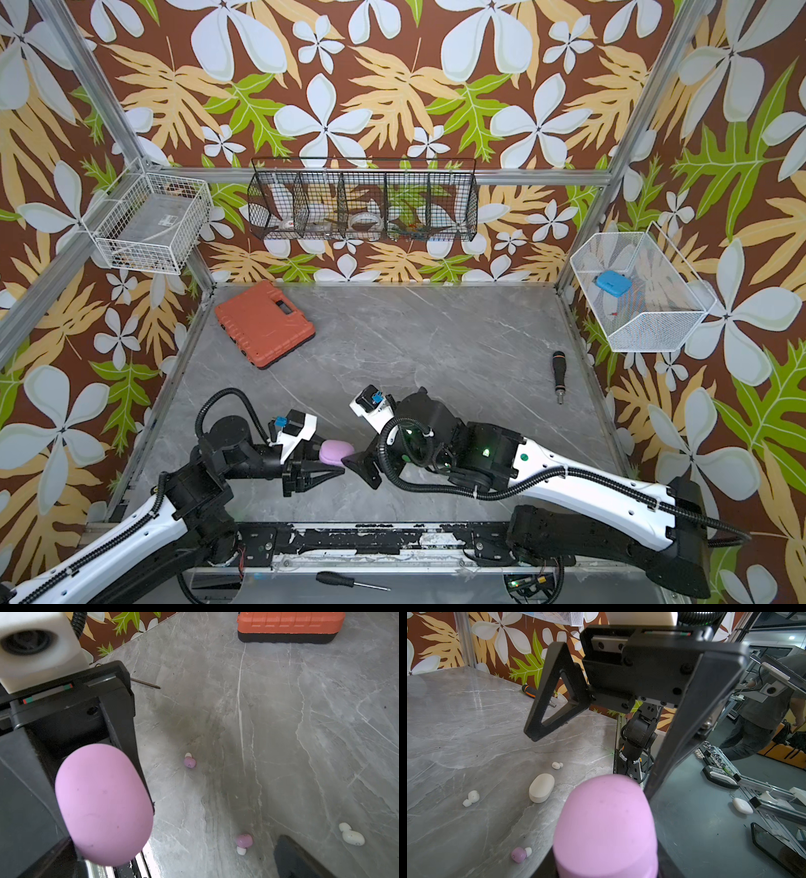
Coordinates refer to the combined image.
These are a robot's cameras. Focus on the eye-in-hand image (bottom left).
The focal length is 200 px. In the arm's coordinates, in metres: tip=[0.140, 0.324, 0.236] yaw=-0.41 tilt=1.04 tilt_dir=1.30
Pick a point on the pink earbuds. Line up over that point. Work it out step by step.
Pink earbuds: at (244, 840)
Where the gripper would land: (208, 859)
Offset right in the picture ≈ 0.051 m
Offset up in the picture ≈ 0.020 m
Picture right, in the arm's axes = (cos(yaw), sin(yaw)) = (cos(-0.41), sin(-0.41)) = (0.917, -0.399)
Picture up, in the arm's axes = (-sin(yaw), cos(yaw)) = (0.399, 0.917)
Move = offset right · picture right + offset up · picture up = 0.051 · (0.917, -0.399) + 0.020 · (0.399, 0.917) = (0.055, -0.002) m
Goal = tip + move = (0.140, 0.324) + (0.055, -0.002) = (0.195, 0.322) m
Distance to move = √(0.055² + (-0.002)²) = 0.055 m
Lined up before the move (within 0.02 m)? 0.055 ≥ 0.02, so no
